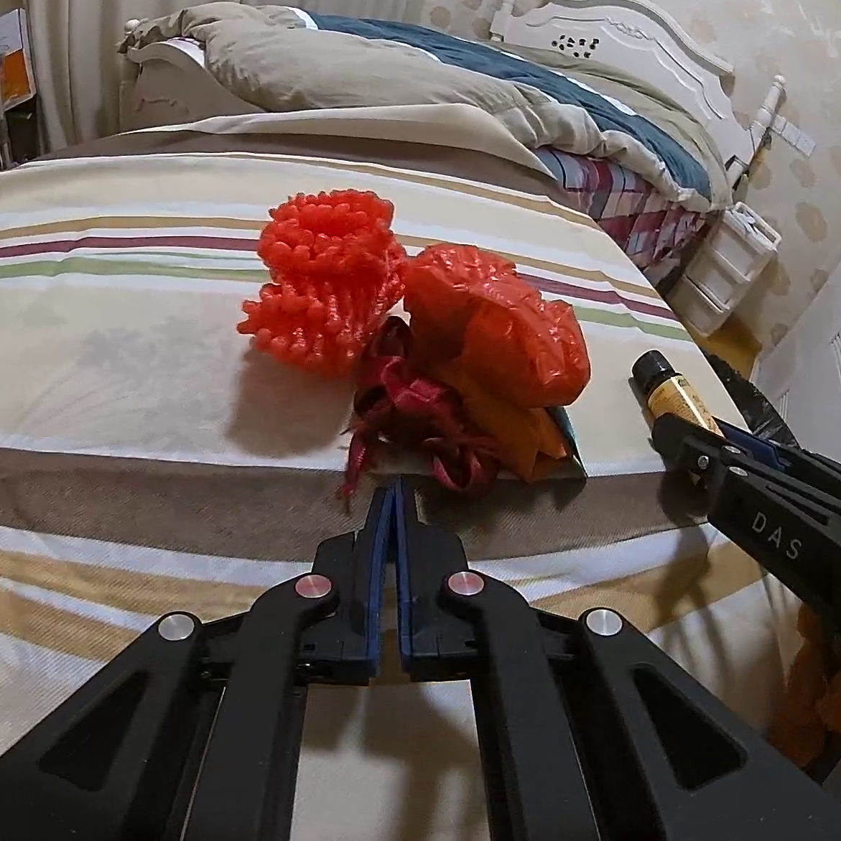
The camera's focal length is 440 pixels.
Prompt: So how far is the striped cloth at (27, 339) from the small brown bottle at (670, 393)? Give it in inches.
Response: ~11.0 inches

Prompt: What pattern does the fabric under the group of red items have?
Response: It has stripes in several colours, including brown, tan, dark red and green, on a cream background.

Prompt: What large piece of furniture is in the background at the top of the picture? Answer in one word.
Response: Bed

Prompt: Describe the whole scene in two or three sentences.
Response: A black gripper reaches over a striped cloth toward a bumpy red object, a crumpled red plastic bag and a tangled dark red ribbon. A small bottle with a black cap lies to the right, near another black arm. Behind them is a white-framed bed with rumpled bedding.

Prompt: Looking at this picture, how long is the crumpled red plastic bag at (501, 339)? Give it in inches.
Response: ~2.5 inches

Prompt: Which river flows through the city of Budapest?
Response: The Danube

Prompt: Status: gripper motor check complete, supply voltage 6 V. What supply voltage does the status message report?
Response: The status message reports a supply voltage of 6 V.

